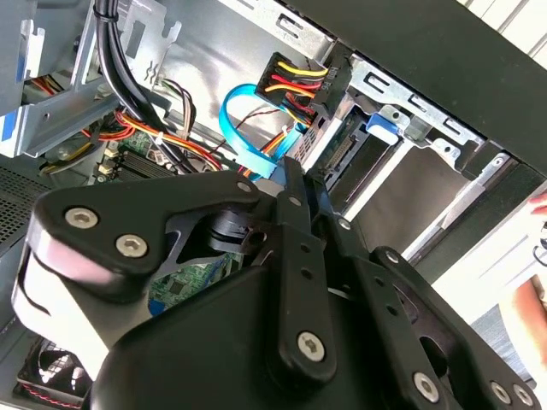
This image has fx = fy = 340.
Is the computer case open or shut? Open
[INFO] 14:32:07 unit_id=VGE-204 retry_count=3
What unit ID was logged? The logged unit ID is VGE-204.
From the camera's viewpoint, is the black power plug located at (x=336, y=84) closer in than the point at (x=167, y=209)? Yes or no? no
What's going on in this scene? A black robotic gripper is reaching into an open computer case with a metal interior. Bundles of black and coloured wires, a bright blue cable and green circuit boards are visible inside. Part of a person's arm shows at the right edge.
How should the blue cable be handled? Move it gently and avoid pulling or sharply creasing it.
